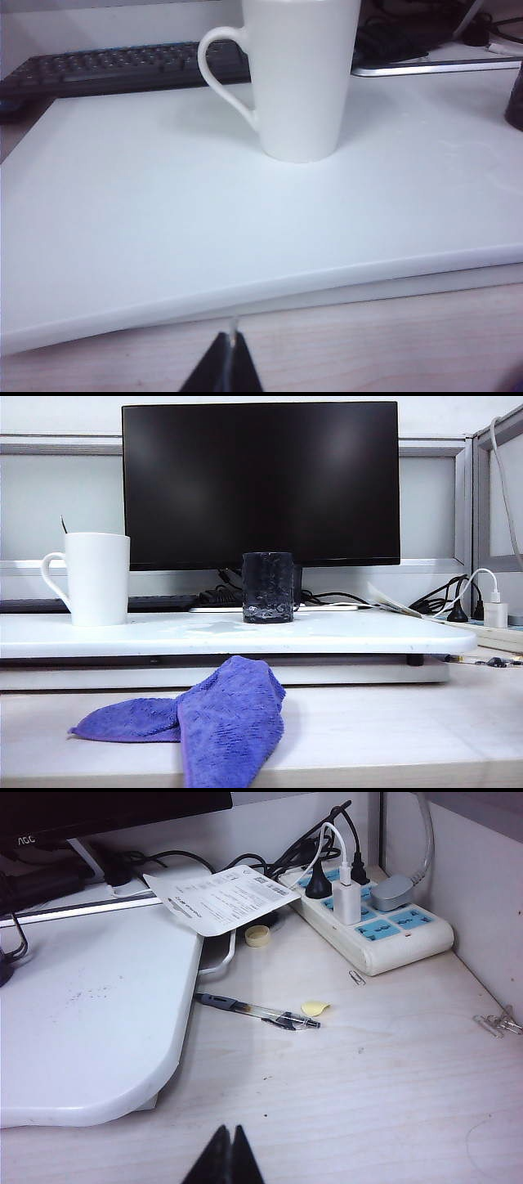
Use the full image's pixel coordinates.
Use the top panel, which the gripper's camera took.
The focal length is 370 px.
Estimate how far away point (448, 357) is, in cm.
21.7
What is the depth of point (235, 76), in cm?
45.3
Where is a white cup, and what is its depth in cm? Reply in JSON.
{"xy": [292, 77], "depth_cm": 26.5}
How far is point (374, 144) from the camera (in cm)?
33.2
